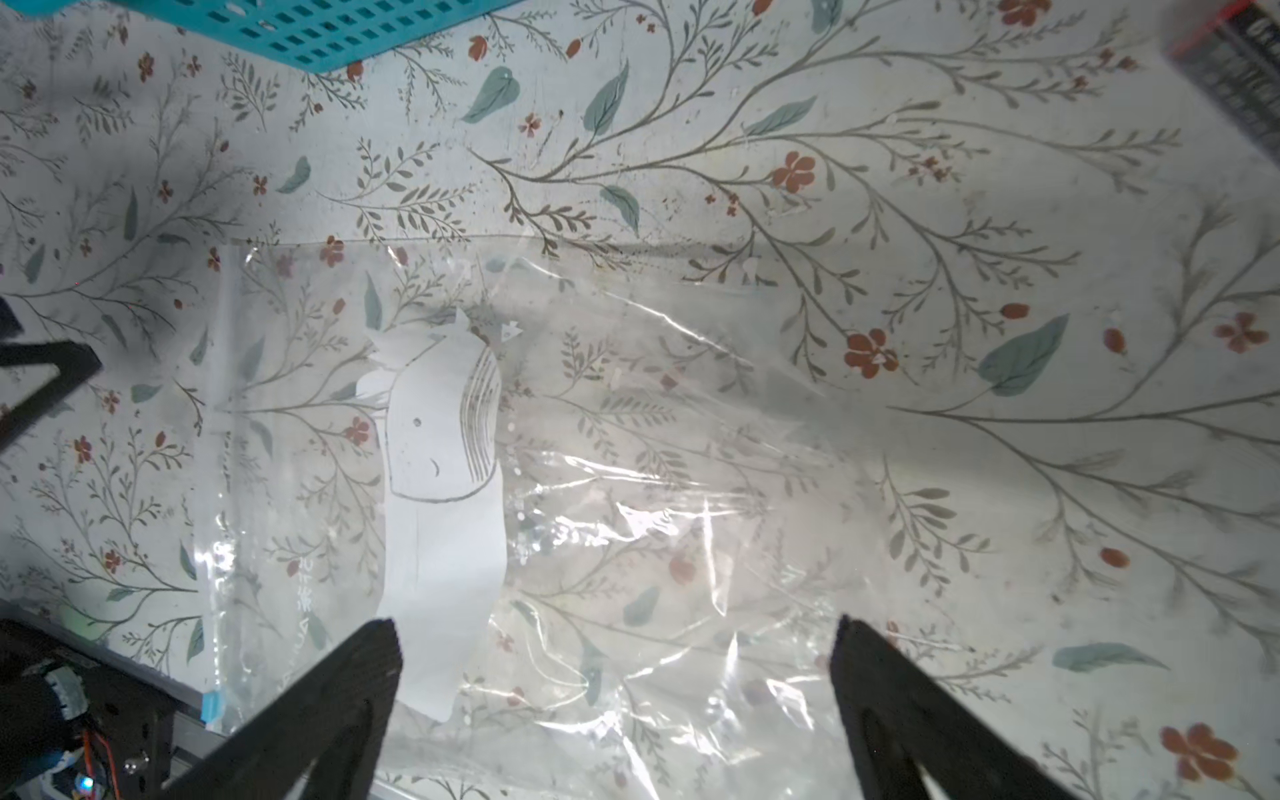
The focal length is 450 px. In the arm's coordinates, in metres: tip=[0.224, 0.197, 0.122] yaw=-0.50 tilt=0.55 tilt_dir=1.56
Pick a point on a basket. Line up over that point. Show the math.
Basket: at (313, 35)
Going straight down, the gripper lands at: (680, 513)
Gap right in the image ≈ -0.170 m
Gap up in the image ≈ 0.213 m
Image right, in the arm's axes = (cos(yaw), sin(yaw)) = (cos(-0.50), sin(-0.50)) = (0.878, -0.479)
Image up, in the arm's axes = (-sin(yaw), cos(yaw)) = (0.479, 0.878)
Move = gap right · image right + gap up · image up = -0.170 · (0.878, -0.479) + 0.213 · (0.479, 0.878) = (-0.047, 0.268) m
New position = tip + move = (0.224, 0.197) + (-0.047, 0.268) = (0.177, 0.465) m
Distance to move = √((-0.047)² + 0.268²) = 0.272 m
Already lined up (within 0.02 m)? 0.272 ≥ 0.02, so no
